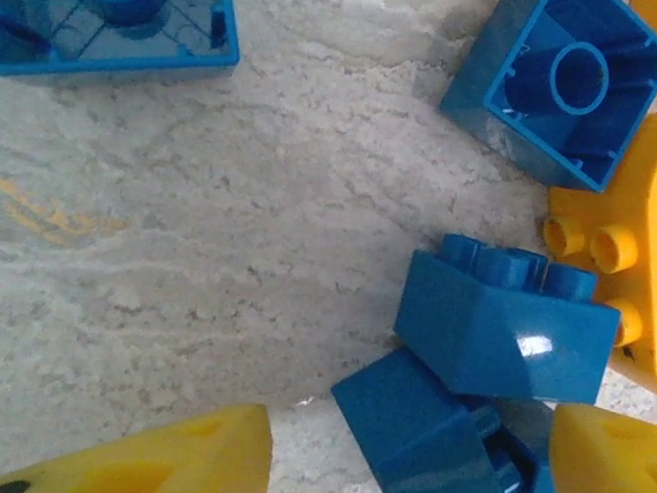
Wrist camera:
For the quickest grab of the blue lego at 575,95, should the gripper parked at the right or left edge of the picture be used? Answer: right
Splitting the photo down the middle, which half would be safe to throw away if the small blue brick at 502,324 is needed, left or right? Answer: left
